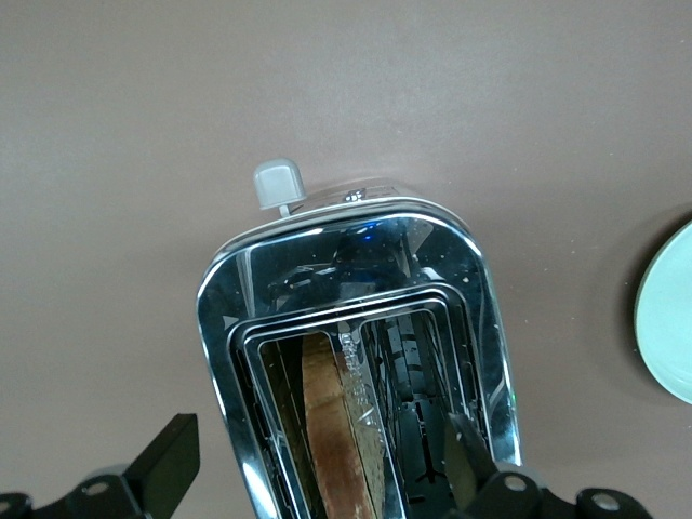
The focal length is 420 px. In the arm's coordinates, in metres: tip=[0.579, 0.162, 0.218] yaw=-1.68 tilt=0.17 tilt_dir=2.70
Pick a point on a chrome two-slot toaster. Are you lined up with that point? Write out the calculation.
Chrome two-slot toaster: pixel (351, 327)
Going straight down, the gripper lands at: (332, 372)
Offset right in the image ~ 0.010 m
Offset up in the image ~ 0.020 m
Image right, in the arm's axes = (cos(yaw), sin(yaw)) = (cos(-1.68), sin(-1.68)) = (-0.109, -0.994)
Image up, in the arm's axes = (-sin(yaw), cos(yaw)) = (0.994, -0.109)
Move = offset right * image right + offset up * image up = 0.010 * (-0.109, -0.994) + 0.020 * (0.994, -0.109) = (0.019, -0.012) m
New position = tip + move = (0.579, 0.162) + (0.019, -0.012) = (0.598, 0.150) m
Length of the move = sqrt(0.019**2 + (-0.012)**2) = 0.022 m
Lined up (within 0.02 m)? 0.022 >= 0.02, so no
